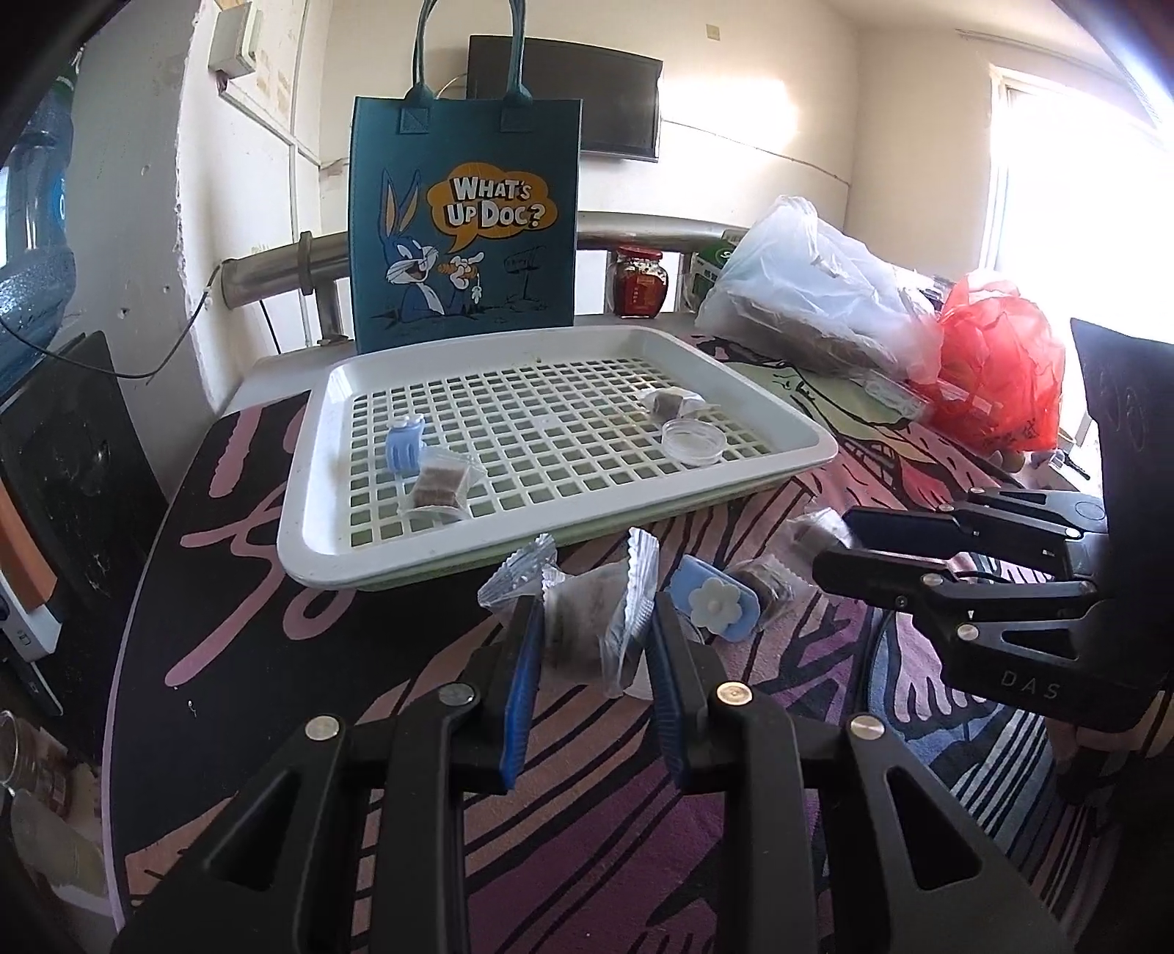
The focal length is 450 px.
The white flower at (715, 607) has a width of 23 mm.
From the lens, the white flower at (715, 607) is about 170 mm away.
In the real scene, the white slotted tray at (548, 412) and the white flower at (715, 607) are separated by 197 mm, point to point.
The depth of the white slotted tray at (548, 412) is 318 mm.
